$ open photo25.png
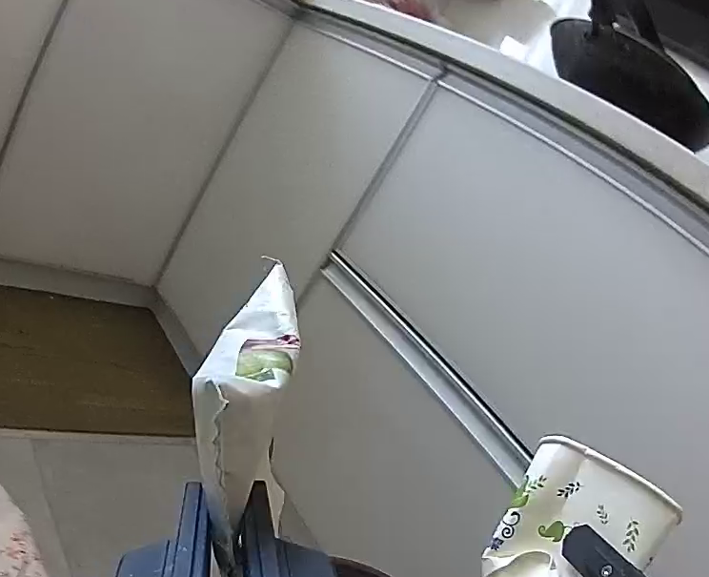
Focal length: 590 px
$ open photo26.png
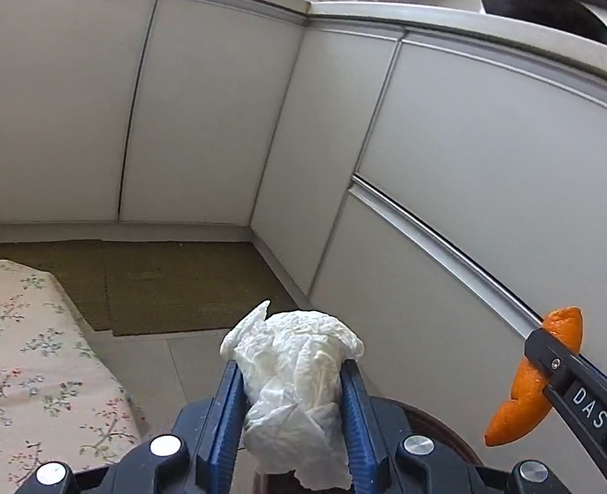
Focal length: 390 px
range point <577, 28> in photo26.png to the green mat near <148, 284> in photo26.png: 1161 mm
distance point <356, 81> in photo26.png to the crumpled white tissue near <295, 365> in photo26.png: 779 mm
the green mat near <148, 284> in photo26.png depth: 924 mm
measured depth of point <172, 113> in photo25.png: 1001 mm
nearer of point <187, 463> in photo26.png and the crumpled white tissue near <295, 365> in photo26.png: point <187, 463> in photo26.png
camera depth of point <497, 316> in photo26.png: 498 mm
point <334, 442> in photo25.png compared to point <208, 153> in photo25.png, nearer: point <334, 442> in photo25.png
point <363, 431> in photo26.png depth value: 78 mm
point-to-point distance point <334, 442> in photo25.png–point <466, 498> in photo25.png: 222 mm
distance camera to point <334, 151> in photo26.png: 833 mm
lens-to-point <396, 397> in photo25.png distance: 751 mm
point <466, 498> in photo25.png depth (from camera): 654 mm
